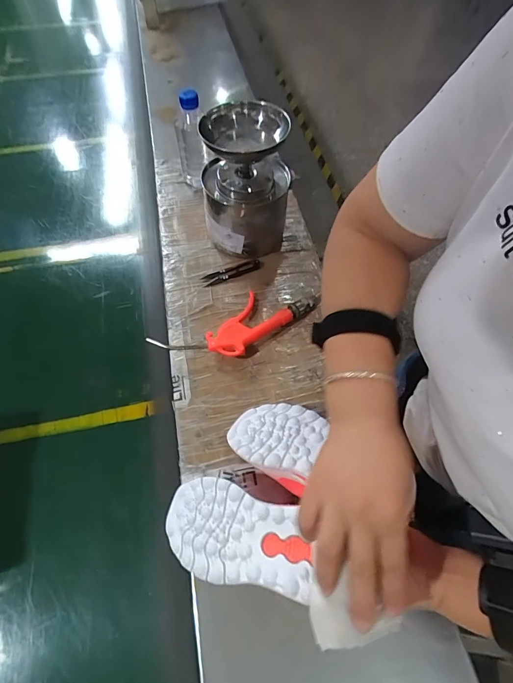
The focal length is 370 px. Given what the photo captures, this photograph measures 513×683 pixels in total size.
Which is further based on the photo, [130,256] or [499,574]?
[130,256]

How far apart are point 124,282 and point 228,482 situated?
42.1 centimetres

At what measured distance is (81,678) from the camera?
0.386m

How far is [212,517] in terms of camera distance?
377 millimetres

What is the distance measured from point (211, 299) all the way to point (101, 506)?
33.3 cm

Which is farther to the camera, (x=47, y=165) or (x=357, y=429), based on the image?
(x=47, y=165)

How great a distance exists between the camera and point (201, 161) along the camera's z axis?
767mm

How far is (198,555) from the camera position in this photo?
1.196 ft

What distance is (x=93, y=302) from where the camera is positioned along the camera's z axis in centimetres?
63.8

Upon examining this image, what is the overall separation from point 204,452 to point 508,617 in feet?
1.080

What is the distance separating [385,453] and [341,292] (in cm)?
13.8

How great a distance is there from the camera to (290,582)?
0.319m

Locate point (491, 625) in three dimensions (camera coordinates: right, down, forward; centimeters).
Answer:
(18.9, 22.9, 29.7)

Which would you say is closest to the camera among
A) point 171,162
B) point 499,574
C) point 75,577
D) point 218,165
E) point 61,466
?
point 499,574

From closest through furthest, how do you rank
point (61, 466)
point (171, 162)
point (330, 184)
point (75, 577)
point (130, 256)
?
1. point (75, 577)
2. point (61, 466)
3. point (130, 256)
4. point (171, 162)
5. point (330, 184)

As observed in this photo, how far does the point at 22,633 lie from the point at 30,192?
0.822m

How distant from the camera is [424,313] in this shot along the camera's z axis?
0.296 m

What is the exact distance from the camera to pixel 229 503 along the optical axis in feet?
1.230

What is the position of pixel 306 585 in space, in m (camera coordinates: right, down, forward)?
(0.042, 0.205, 0.311)

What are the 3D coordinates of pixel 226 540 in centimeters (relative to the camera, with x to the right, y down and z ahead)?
(-2.9, 19.2, 35.8)

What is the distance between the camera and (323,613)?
0.278 m

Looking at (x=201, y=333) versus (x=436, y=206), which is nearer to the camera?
(x=436, y=206)

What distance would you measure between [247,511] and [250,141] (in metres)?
0.516
